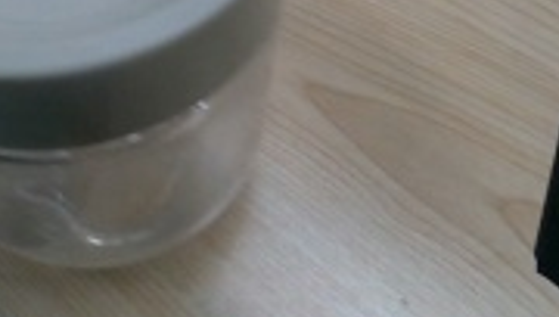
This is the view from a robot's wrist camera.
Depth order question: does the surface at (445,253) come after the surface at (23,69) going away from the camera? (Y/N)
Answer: Y
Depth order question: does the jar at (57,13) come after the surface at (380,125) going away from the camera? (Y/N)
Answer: N
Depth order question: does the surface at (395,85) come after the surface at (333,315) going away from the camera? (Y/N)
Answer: Y
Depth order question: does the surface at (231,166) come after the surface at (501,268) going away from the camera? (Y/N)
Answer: N
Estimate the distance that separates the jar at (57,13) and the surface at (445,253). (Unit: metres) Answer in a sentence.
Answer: That's roughly 0.113 m.
